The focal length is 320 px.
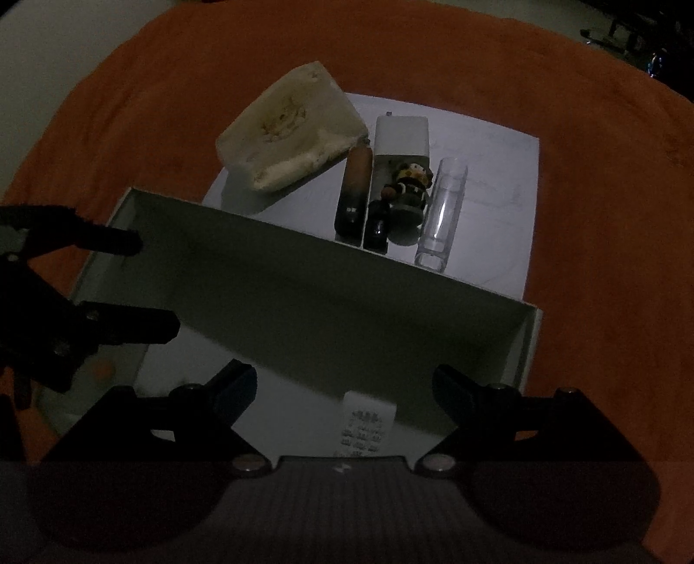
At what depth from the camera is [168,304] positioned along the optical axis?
0.35 metres

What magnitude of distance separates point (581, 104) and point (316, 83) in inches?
15.71

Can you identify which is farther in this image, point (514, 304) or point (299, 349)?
point (299, 349)

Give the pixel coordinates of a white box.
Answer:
(330, 286)

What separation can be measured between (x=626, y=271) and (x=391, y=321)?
11.04 inches

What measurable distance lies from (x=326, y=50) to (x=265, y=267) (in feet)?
1.38

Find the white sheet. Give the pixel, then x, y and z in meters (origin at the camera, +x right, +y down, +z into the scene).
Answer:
[499, 174], at (0.169, -0.142, 0.320)

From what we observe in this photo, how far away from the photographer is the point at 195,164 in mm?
403

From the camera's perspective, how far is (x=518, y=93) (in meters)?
0.35

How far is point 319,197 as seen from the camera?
342 mm

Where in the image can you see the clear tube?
[443, 213]

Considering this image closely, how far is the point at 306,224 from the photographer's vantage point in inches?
13.13

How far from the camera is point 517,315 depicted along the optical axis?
0.621 feet

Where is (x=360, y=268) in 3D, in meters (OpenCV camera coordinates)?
(0.007, -0.022, 0.227)

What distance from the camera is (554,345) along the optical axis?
0.863ft

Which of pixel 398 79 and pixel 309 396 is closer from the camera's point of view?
pixel 309 396

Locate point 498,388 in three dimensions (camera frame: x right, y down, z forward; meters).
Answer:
(0.045, 0.027, 0.089)

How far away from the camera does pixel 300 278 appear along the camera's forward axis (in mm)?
310

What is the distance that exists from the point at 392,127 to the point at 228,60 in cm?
44.8

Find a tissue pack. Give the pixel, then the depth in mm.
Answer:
[291, 143], 328 mm

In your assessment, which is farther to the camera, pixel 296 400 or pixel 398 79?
pixel 398 79
